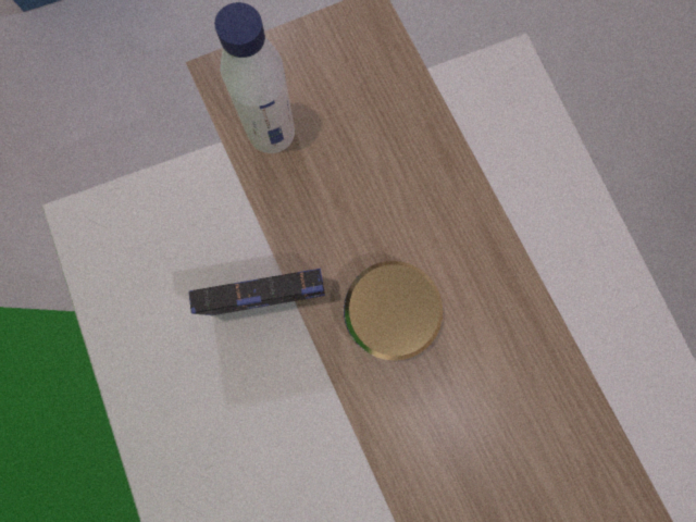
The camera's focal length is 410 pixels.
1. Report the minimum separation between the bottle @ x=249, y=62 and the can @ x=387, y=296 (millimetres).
144
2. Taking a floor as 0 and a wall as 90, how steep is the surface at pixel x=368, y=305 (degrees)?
0
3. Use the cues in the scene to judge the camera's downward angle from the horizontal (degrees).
81
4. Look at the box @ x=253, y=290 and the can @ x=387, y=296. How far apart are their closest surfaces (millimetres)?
18
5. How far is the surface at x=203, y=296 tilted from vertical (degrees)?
90
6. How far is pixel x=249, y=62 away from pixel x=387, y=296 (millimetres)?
206
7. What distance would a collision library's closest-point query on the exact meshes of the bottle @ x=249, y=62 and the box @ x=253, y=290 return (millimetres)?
128
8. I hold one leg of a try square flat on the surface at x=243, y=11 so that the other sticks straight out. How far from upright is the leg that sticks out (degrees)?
0
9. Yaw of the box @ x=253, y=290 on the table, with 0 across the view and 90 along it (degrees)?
10
